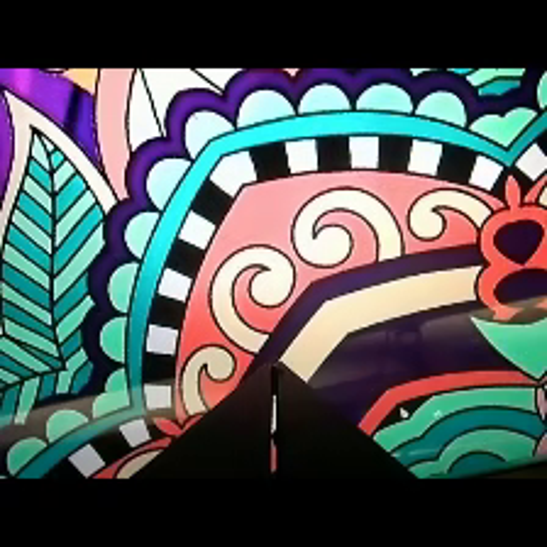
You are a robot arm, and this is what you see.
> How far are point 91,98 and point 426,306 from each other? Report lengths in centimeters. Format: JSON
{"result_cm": 21.5}
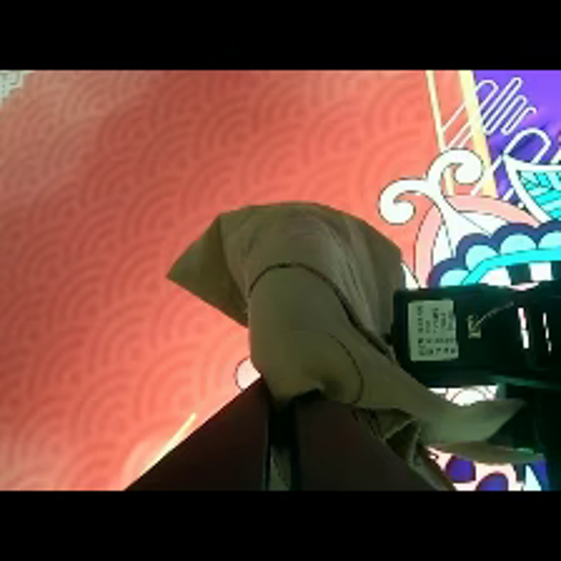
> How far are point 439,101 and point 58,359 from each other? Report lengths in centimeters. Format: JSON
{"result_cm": 46.1}
